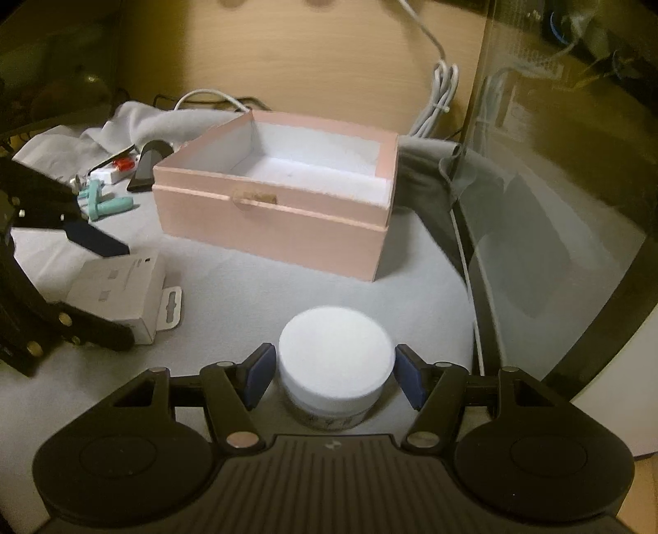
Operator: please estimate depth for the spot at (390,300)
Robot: About 22.8 cm.
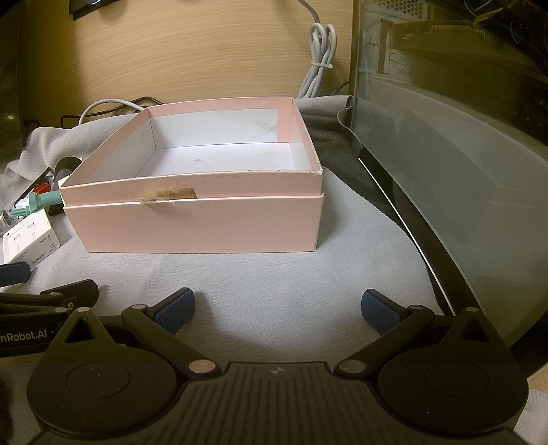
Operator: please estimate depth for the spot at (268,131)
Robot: About 32.0 cm.
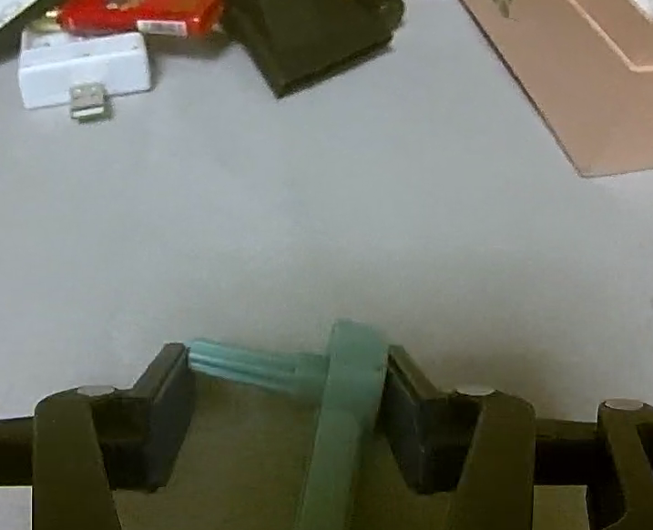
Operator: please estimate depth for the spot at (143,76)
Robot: About 24.0 cm.
